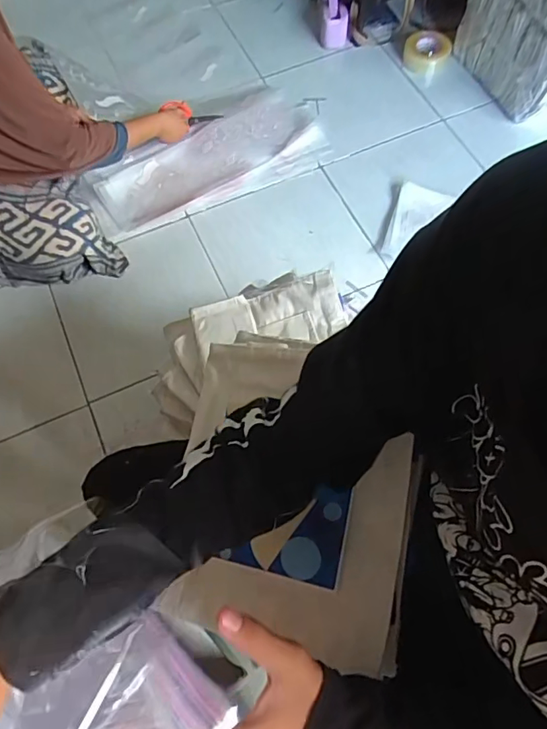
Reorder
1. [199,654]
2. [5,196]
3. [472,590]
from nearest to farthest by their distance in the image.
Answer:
[472,590]
[199,654]
[5,196]

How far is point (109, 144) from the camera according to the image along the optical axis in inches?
47.15

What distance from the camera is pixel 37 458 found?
1.10 meters

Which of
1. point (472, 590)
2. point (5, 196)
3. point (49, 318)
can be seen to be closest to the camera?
point (472, 590)

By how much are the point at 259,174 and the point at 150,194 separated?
11.79 inches

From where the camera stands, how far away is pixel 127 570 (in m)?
0.33

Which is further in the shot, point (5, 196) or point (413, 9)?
point (413, 9)

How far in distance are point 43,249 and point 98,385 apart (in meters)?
0.41

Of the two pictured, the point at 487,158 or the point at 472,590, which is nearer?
the point at 472,590

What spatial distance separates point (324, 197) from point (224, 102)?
0.40m

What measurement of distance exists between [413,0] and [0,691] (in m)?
1.73

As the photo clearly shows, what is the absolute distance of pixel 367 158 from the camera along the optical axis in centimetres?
142.8

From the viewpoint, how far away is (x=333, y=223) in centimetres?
134.5

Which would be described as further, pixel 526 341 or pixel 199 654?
pixel 199 654

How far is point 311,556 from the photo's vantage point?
47.8cm

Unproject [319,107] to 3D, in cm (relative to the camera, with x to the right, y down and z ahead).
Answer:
(12.9, -72.1, 144.3)

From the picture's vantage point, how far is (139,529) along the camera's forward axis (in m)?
0.35

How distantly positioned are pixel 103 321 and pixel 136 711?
1.00 metres

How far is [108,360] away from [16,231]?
0.40 meters

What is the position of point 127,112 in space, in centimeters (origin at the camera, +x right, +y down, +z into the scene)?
(-39.4, -68.2, 139.4)

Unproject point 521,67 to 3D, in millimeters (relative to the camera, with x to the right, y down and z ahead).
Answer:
(632, -756, 1312)

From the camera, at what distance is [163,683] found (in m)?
0.52

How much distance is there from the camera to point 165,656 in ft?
1.76
